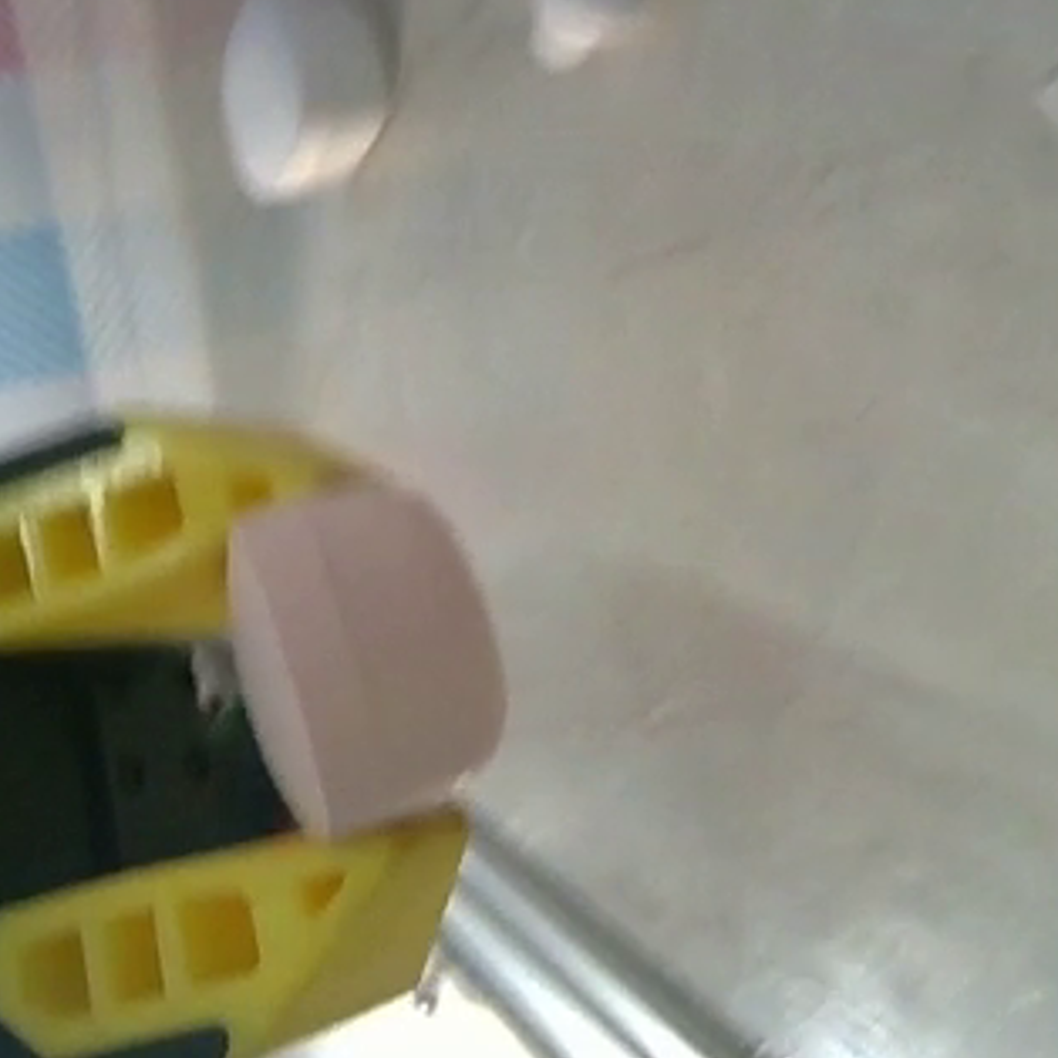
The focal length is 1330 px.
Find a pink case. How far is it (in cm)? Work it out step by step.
Pixel: (362, 635)
Edges: (315, 496), (414, 811)
Size in the image = √((414 − 315)² + (811 − 496)²) = 330 px
True size ≈ 3.9 cm
Distance = focal length × true size ÷ size in the image = 1330 × 3.9 ÷ 330 = 15.7 cm
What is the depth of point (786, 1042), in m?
0.250
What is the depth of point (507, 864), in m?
0.357
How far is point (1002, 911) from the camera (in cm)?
19.0
